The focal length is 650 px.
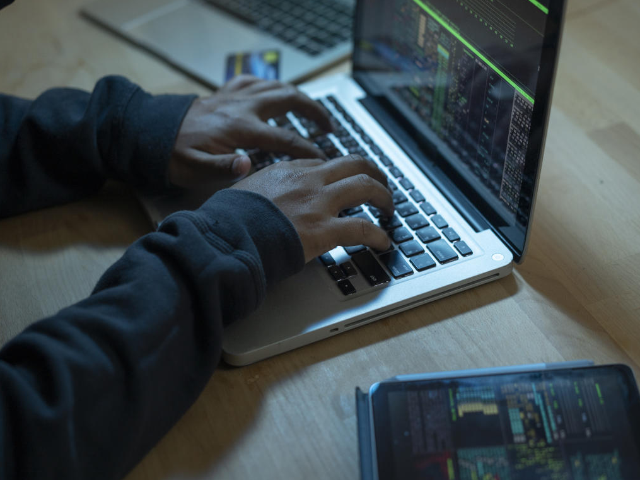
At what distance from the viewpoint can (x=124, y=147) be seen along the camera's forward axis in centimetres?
76

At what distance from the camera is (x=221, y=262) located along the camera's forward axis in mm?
573

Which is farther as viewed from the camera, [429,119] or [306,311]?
[429,119]

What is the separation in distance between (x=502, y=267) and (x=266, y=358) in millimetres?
260

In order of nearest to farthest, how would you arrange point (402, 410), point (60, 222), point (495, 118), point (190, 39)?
point (402, 410)
point (495, 118)
point (60, 222)
point (190, 39)

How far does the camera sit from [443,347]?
0.63m

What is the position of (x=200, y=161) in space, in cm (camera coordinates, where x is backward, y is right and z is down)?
(-75, -14, -9)

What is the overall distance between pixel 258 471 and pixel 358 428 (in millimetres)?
93

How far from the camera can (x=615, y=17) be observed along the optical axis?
1.01 meters

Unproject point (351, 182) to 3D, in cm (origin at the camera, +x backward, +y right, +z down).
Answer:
(-69, 3, -6)

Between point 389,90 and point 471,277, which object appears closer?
point 471,277

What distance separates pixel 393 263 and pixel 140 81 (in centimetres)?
52

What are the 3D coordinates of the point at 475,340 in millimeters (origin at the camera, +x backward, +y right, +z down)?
(-633, 153, 99)

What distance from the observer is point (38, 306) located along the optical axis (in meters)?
0.69

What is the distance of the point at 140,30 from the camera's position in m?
1.05

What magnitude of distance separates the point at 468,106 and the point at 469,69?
0.04 metres

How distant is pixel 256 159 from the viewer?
32.2 inches

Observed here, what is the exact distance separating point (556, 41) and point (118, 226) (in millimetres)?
525

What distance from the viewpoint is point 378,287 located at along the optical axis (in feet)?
2.14

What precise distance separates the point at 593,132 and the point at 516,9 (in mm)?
325

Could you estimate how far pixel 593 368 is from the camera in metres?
0.57

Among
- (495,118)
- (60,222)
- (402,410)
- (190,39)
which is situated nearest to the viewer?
(402,410)

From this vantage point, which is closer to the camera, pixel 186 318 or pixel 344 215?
pixel 186 318
